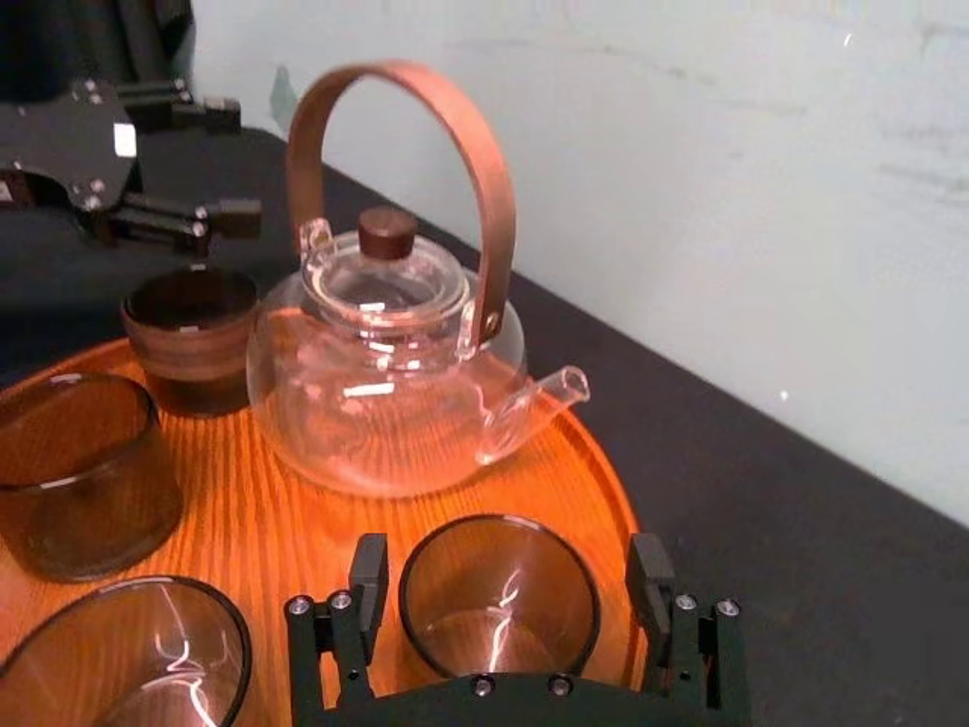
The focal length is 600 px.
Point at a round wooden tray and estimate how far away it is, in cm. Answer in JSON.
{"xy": [267, 536], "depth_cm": 27.1}
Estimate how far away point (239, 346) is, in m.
0.309
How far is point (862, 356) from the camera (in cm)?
34.4
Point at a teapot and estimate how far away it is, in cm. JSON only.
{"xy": [388, 382], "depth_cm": 26.2}
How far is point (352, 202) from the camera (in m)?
0.598
